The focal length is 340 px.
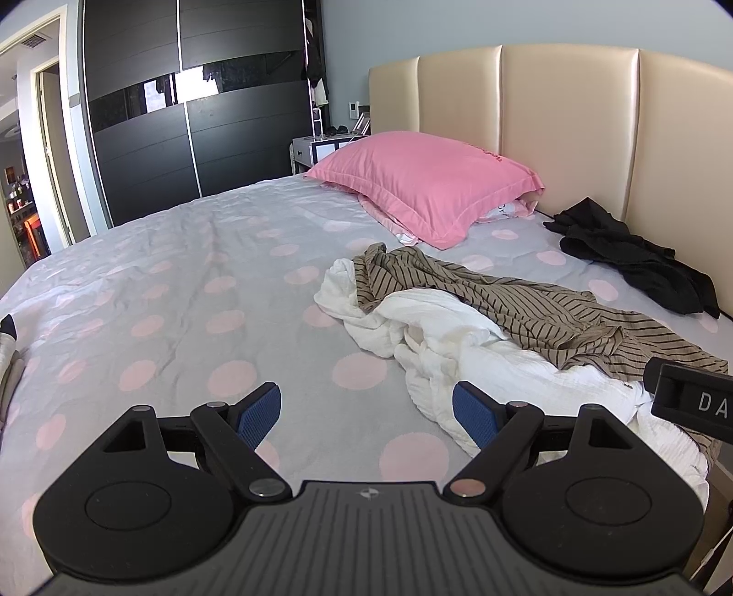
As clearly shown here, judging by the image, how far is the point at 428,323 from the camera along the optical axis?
0.394 metres

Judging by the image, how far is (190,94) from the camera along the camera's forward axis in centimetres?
175.5

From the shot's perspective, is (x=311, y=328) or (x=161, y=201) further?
(x=161, y=201)

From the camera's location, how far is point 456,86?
1016 millimetres

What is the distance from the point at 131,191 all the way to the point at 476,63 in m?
2.254

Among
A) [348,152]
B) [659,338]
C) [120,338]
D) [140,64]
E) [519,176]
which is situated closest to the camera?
[659,338]

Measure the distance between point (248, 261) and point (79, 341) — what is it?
1.430 feet

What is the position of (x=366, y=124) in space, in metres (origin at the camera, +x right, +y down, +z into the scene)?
(-0.019, -1.018, 1.730)

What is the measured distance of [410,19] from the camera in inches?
45.61

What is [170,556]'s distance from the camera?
0.121 ft

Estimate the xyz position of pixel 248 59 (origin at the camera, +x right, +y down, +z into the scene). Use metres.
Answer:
(-0.840, -1.710, 1.811)

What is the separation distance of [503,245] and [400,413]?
52.9 centimetres

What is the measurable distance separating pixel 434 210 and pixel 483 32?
79.7 cm

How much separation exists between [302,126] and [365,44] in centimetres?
86.5

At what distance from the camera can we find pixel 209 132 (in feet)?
6.425

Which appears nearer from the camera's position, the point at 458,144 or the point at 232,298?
the point at 232,298

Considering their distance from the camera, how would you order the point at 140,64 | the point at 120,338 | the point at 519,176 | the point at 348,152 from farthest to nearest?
the point at 140,64 → the point at 348,152 → the point at 519,176 → the point at 120,338

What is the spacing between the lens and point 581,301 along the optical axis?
1.534 ft

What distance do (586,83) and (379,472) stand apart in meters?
0.952

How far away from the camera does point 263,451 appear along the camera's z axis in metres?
0.336

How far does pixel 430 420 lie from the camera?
361mm

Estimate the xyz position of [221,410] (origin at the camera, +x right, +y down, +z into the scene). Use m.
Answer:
(-0.047, 0.033, 0.097)

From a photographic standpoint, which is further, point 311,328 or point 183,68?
point 183,68
